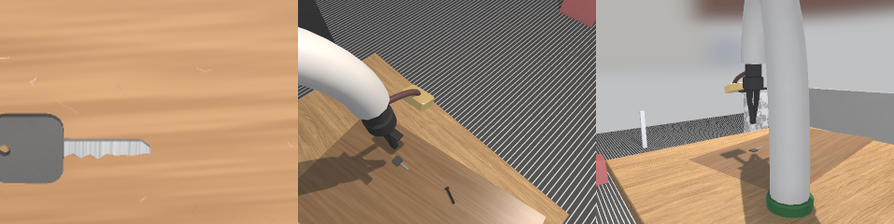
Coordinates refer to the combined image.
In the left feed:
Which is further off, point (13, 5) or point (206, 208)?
Point (206, 208).
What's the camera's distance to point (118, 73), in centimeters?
19.3 cm.
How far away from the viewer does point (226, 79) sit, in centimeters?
19.9 cm.
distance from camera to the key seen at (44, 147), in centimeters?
19.7 cm.
